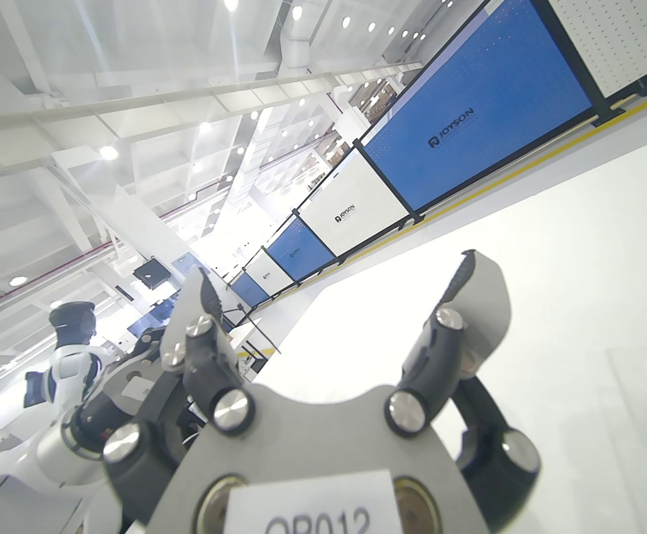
1. Estimate how far from the lens the surface at column 359, row 287 is.
0.59 m
2. Determine whether the surface at column 125, row 252 is positioned at a distance of less than 3 m from the camera. Reply YES or NO.
NO
3. Can you tell how far the surface at column 553, row 202 is from the camera?
0.32 m
